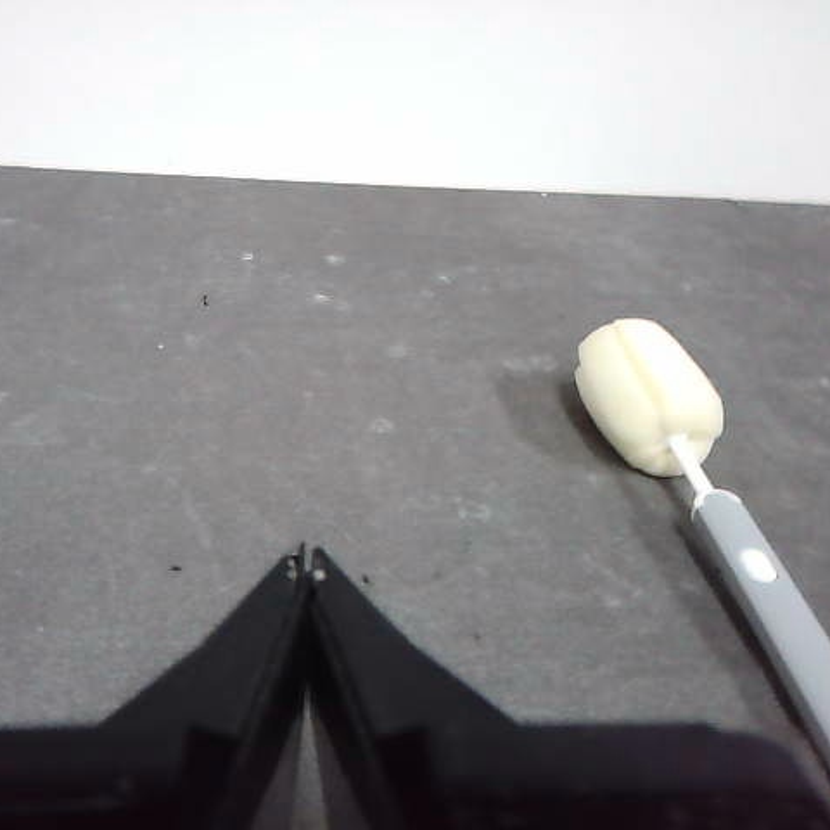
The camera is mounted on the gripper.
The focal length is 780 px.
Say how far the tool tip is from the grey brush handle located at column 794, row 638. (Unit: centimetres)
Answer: 21.4 centimetres
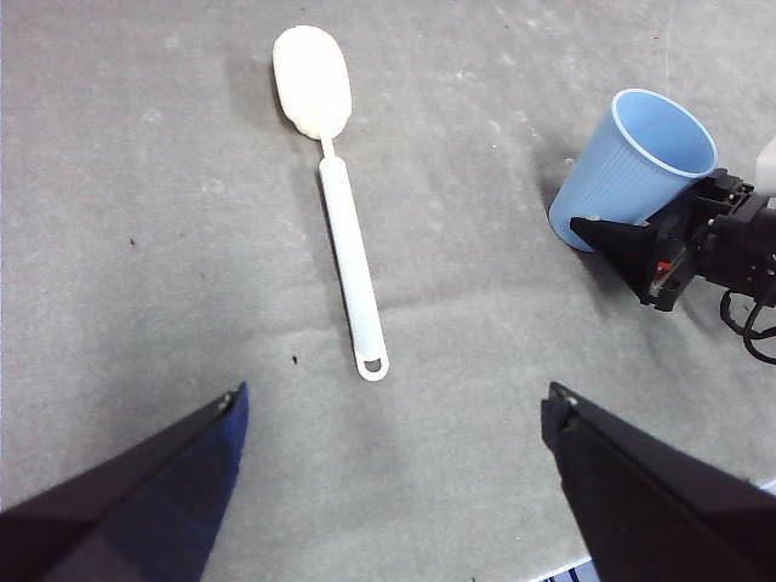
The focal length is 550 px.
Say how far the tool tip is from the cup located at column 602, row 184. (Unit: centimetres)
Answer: 32.4 centimetres
